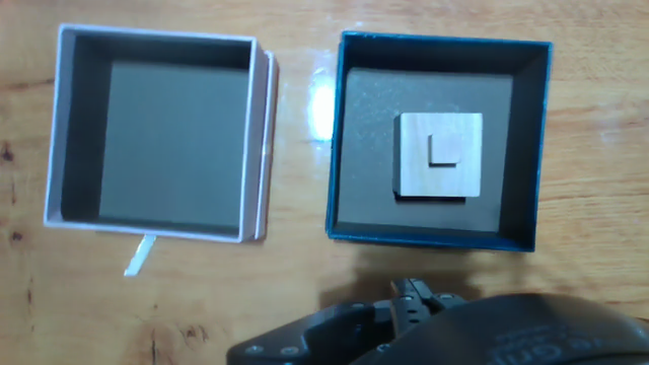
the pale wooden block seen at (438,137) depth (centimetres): 32.1
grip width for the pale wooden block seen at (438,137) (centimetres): 6.2
